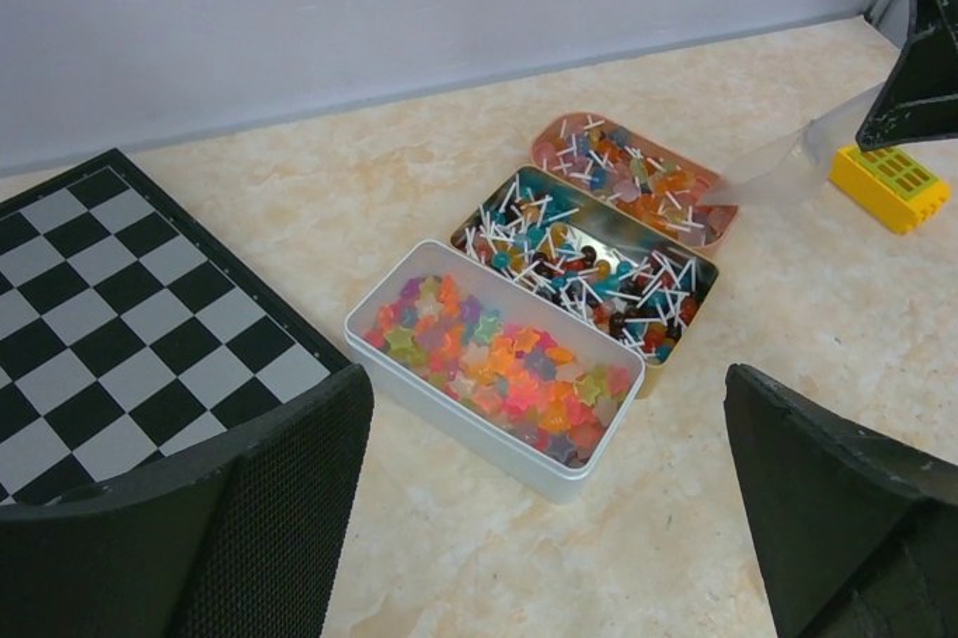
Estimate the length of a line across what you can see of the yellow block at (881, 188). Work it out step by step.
Physical size ~ 6.7 cm
Opposite edges: (865, 209), (908, 157)
Size in the image = sqrt((908 - 865)**2 + (209 - 157)**2) = 67 px
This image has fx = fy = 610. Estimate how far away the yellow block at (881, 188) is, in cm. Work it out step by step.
Depth = focal length * physical size / size in the image = 610 * 6.7 / 67 = 61.0 cm
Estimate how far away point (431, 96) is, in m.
0.630
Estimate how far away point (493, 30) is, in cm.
64.3
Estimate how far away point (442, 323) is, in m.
0.454
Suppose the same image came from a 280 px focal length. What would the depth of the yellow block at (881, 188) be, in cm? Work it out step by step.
Depth = focal length * physical size / size in the image = 280 * 6.7 / 67 = 28.0 cm
